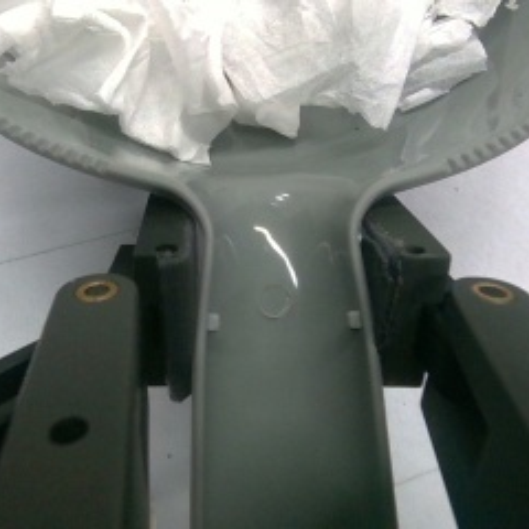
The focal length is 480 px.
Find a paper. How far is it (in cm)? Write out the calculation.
Pixel: (210, 56)
Endpoints: (5, 81), (463, 81)
Size in the image = 463 - 5 = 458 px
True size ≈ 10.0 cm
Distance = focal length × true size / size in the image = 480 × 10.0 / 458 = 10.5 cm
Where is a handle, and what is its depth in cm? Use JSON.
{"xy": [281, 331], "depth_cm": 8.4}
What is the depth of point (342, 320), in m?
0.08
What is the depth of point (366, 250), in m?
0.09
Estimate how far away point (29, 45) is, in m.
0.09
